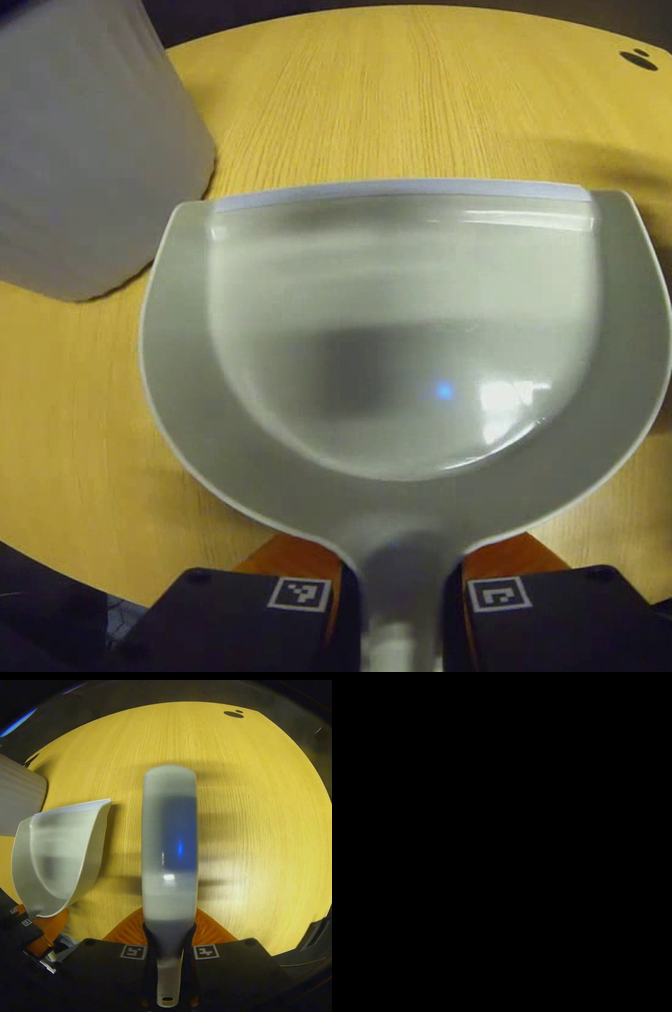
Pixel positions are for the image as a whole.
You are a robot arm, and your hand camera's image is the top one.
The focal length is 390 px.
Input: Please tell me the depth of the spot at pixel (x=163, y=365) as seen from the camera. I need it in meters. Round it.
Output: Maybe 0.14 meters.
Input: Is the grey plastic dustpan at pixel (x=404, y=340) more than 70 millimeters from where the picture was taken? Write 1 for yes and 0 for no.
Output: 1
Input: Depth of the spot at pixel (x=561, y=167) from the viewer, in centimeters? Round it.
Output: 17 centimeters.
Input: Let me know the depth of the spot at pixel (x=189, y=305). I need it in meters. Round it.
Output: Estimated at 0.16 meters.
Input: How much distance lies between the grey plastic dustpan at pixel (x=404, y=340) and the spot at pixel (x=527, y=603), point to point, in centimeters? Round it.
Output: I'd say 11 centimeters.
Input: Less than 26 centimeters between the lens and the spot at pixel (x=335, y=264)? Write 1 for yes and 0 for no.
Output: 1
